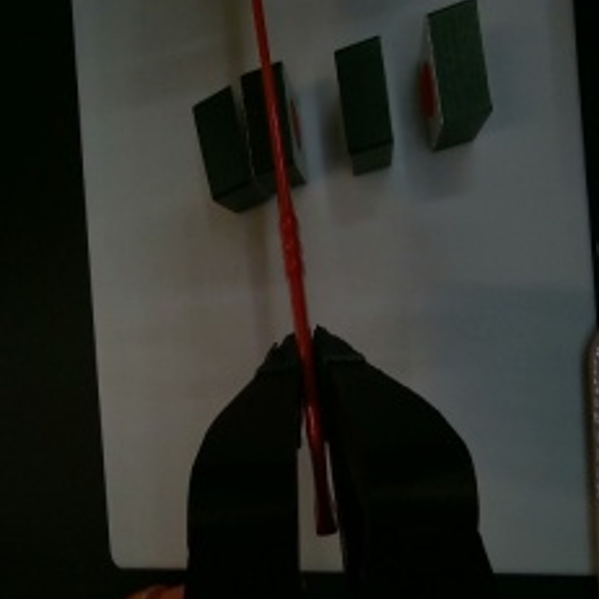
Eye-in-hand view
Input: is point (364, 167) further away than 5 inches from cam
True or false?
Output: true
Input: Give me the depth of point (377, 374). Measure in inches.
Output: about 4.0 inches
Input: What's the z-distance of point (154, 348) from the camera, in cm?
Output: about 22.2 centimeters
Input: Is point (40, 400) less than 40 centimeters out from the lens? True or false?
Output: true
